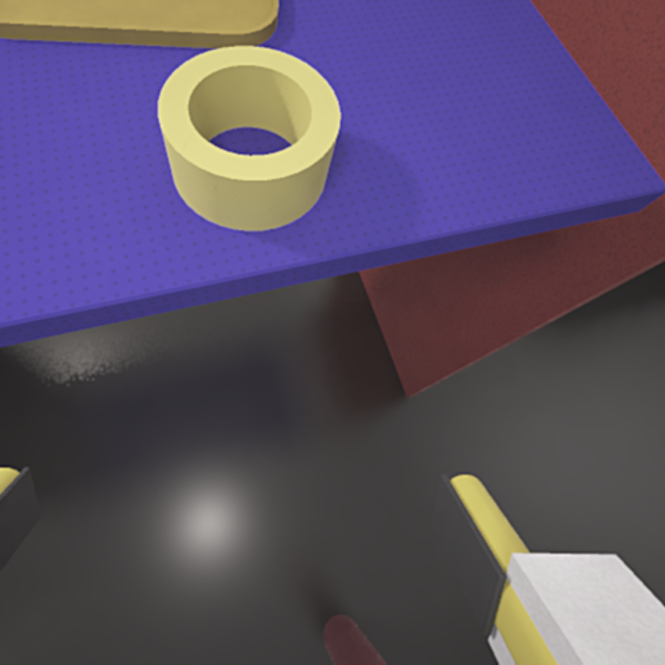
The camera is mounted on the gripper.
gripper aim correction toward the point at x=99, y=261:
left: 10.3 cm and up: 3.6 cm
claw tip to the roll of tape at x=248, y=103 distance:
27.3 cm
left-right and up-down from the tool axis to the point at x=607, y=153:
right: 27.5 cm and up: 10.7 cm
